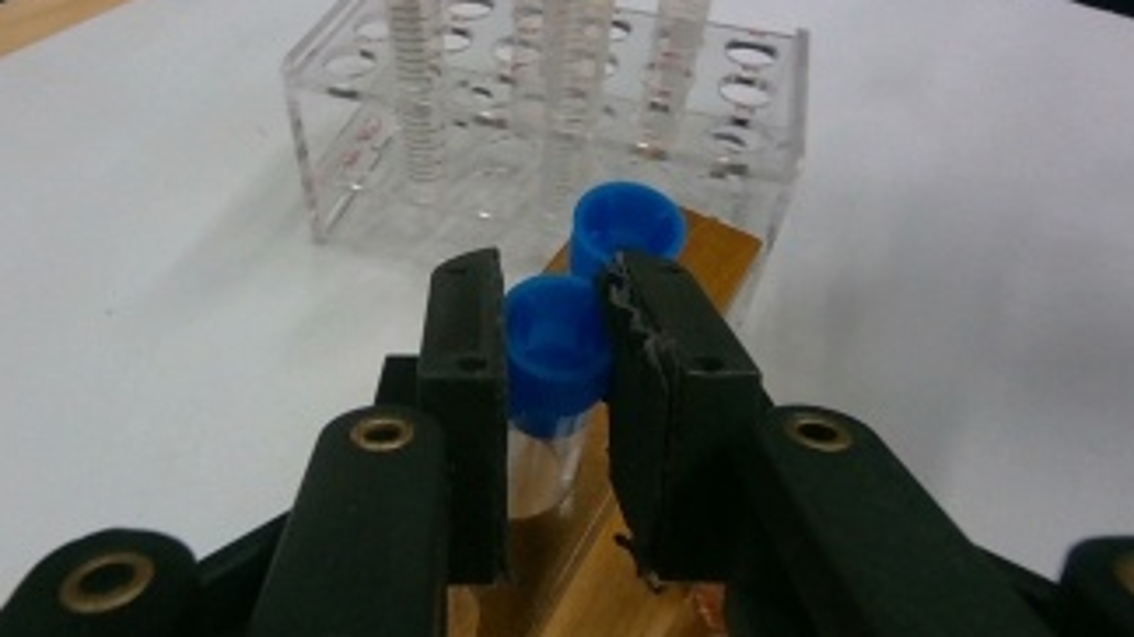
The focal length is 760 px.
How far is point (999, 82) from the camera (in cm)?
36.3
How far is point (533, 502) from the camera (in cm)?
10.3
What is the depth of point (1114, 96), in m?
0.356
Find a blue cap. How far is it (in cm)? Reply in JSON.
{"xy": [628, 218], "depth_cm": 9.8}
